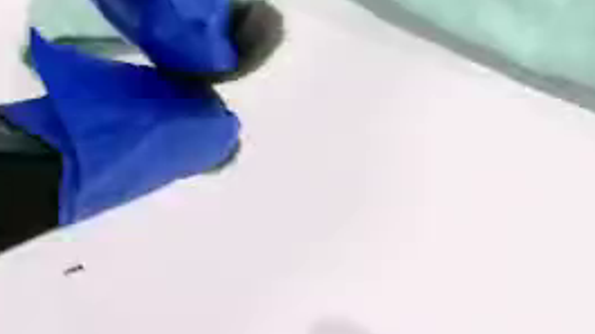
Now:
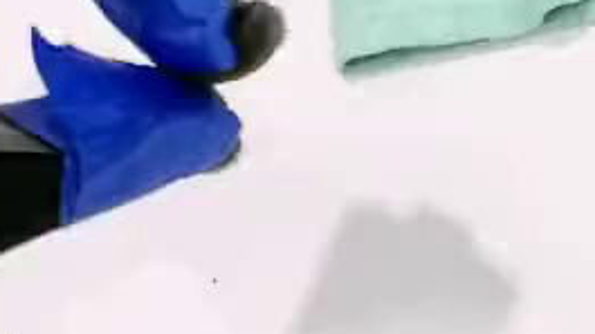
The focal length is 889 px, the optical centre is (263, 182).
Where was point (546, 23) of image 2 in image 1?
out of view
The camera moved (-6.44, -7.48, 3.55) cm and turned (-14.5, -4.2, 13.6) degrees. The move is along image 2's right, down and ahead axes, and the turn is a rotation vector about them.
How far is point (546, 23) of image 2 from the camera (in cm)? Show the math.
Match in image 1: out of view, so can't triangulate
Depth ~ 15.1 cm
